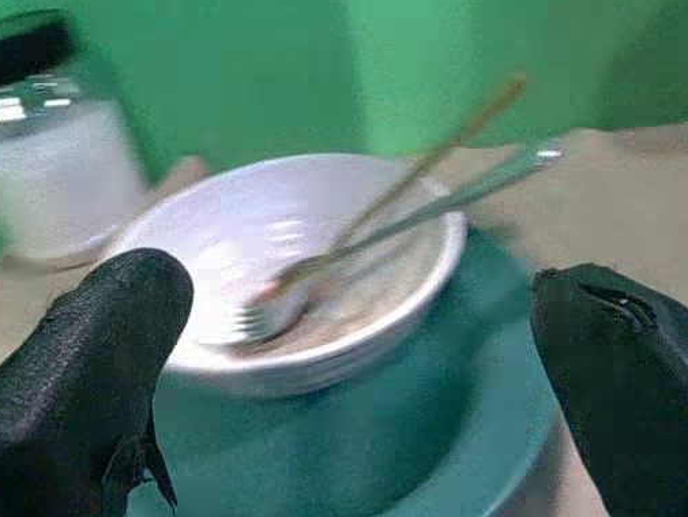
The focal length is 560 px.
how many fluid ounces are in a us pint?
16 fluid ounces

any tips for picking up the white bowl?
grip it gently by the rim and keep it level so the utensils don't slide out.

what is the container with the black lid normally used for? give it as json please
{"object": "jar", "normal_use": "storing food or other small items with the lid closed"}

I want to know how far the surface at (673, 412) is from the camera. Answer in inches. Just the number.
2.7

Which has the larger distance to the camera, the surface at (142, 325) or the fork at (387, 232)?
fork at (387, 232)

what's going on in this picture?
two black gripper fingers are in front of a pair of stacked dishes with utensils resting in the top one, with a dark-lidded jar off to the left and a green background behind.

